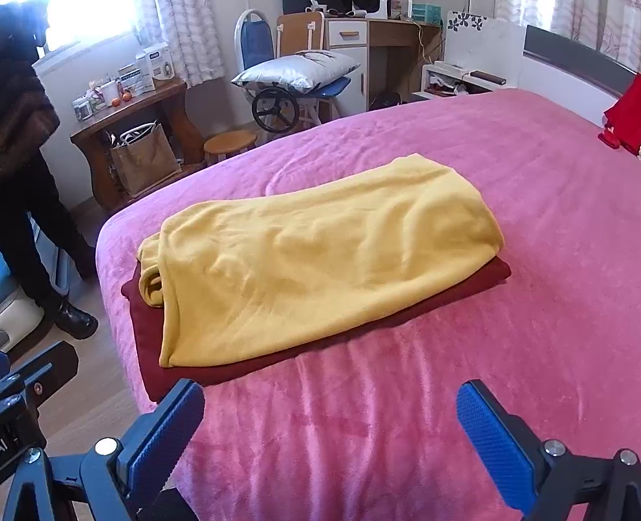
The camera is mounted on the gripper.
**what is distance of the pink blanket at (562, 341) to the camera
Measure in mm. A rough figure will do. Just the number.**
272

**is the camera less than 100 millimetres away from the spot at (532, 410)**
No.

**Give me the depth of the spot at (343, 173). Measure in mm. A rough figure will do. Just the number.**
520

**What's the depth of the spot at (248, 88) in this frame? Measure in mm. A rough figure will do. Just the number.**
1054

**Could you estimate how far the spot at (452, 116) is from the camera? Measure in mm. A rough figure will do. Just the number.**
765

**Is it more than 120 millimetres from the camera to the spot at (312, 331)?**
Yes.

